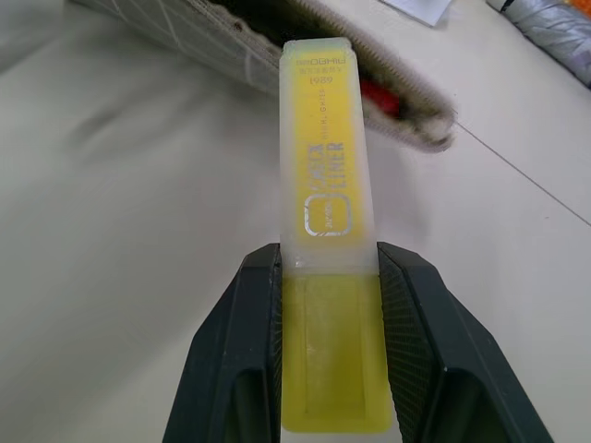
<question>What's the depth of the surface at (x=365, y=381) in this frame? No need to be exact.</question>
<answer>79 millimeters</answer>
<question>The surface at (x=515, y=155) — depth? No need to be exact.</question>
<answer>298 millimeters</answer>
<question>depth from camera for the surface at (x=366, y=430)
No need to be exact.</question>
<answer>79 millimeters</answer>
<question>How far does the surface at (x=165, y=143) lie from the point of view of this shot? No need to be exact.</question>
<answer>183 millimeters</answer>
